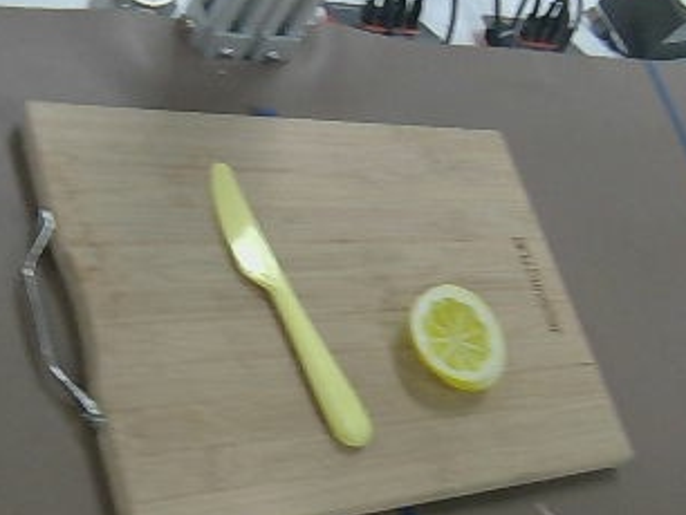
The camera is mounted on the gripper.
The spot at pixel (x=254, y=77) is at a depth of 65.1 cm.
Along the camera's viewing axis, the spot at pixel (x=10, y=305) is 49.7 cm out.
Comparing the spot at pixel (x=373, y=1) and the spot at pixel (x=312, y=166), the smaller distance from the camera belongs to the spot at pixel (x=312, y=166).
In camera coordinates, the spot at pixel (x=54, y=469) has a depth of 46.7 cm.
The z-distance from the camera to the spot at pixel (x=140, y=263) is 52.6 cm.
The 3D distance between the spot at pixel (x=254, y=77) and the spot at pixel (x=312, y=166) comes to 7.5 cm.
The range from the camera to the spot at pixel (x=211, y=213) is 56.4 cm.
